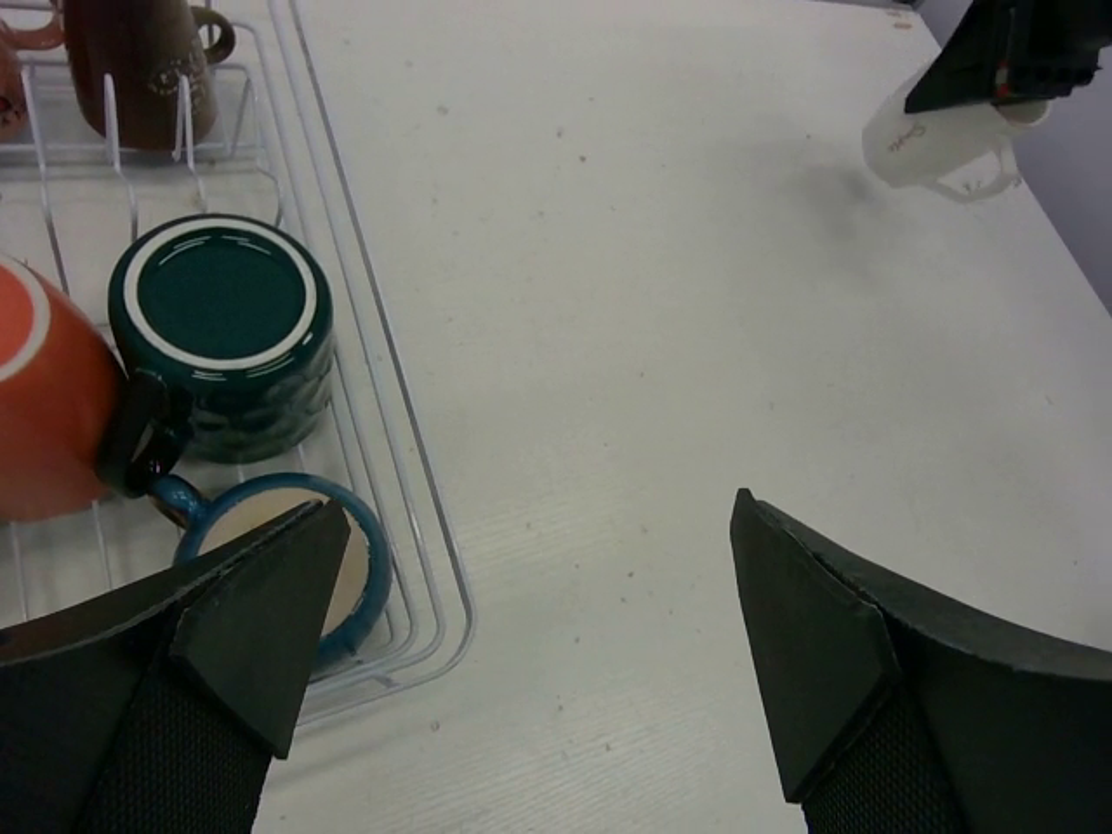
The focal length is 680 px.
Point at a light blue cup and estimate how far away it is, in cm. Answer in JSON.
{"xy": [249, 504], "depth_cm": 25.8}
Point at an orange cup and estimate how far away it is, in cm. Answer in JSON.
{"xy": [59, 372], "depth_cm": 22.7}
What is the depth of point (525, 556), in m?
0.37
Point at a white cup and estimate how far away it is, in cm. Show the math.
Location: (913, 148)
Opposite edges: (872, 117), (1013, 155)
Apparent size = sqrt((1013 - 872)**2 + (155 - 117)**2) = 146 px
True size ~ 10.4 cm
Distance from the camera = focal length * true size / apparent size = 680 * 10.4 / 146 = 48.4 cm
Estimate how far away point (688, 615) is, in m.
0.39
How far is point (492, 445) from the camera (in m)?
0.39
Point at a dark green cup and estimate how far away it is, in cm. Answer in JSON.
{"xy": [218, 299], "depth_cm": 26.3}
